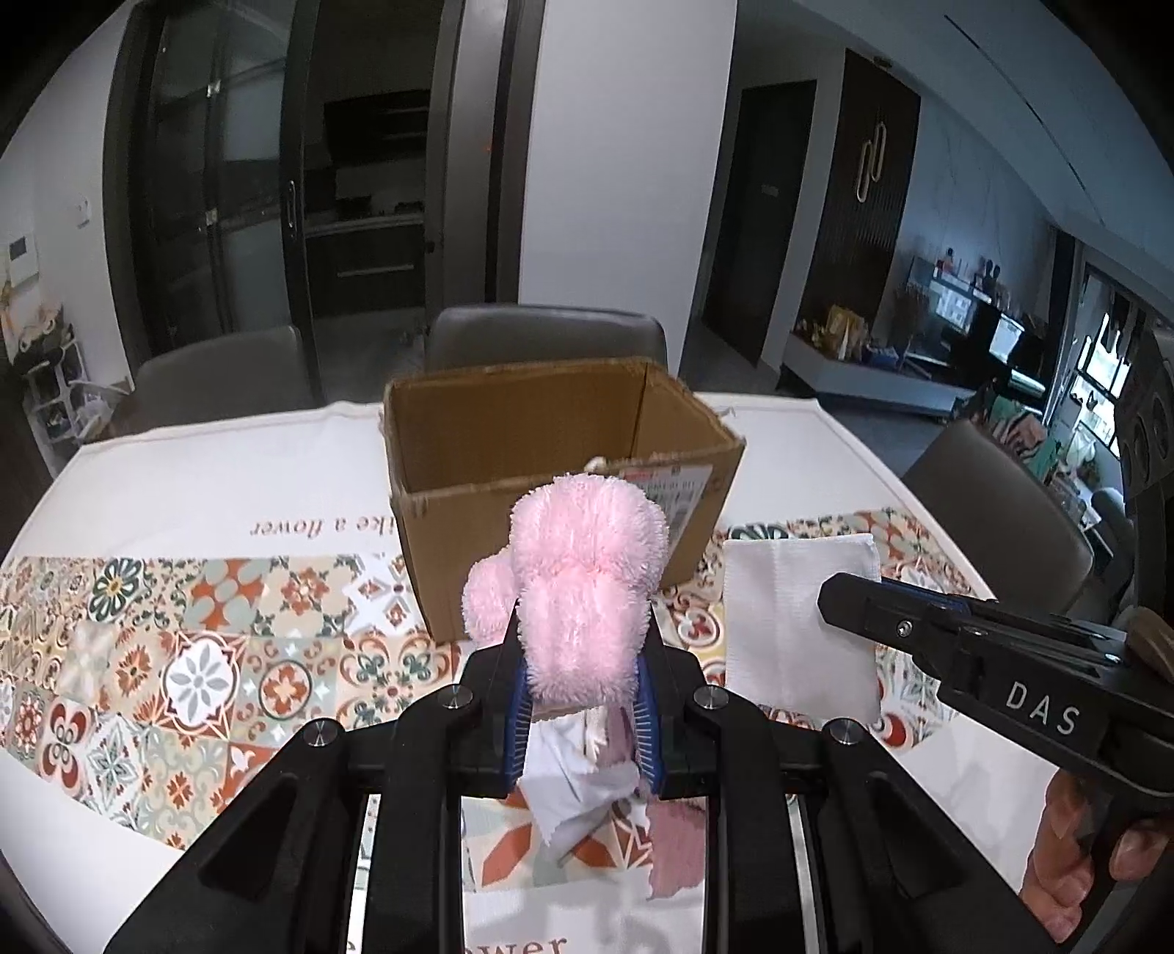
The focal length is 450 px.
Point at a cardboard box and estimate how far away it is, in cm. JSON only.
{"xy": [475, 439], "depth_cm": 38.0}
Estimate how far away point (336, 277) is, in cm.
263.6
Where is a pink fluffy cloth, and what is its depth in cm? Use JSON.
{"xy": [580, 568], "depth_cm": 9.8}
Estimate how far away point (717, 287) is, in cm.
319.8
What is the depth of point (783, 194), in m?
2.17
